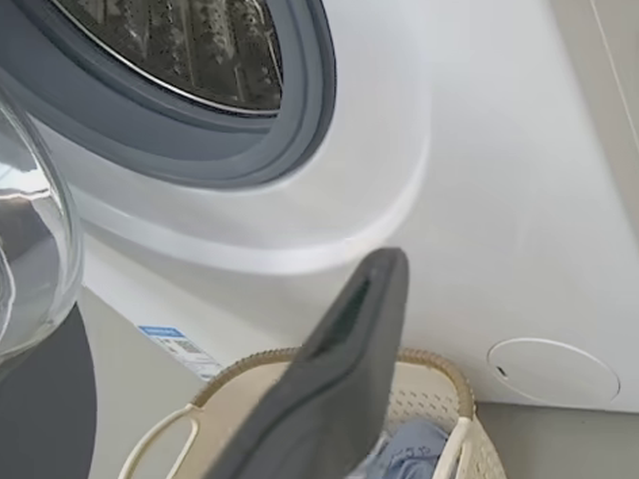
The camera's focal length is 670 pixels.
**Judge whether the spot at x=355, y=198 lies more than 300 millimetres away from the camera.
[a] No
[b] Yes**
b

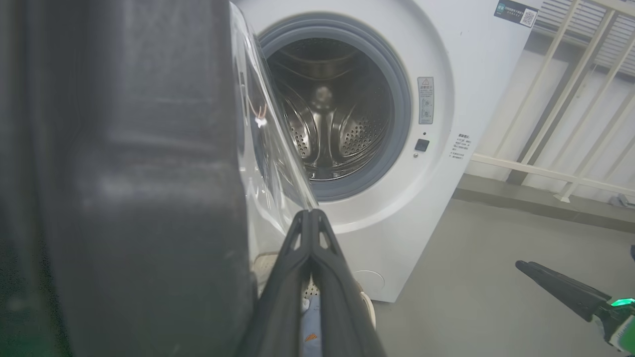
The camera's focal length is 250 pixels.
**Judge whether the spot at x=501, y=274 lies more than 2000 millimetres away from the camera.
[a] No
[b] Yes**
a

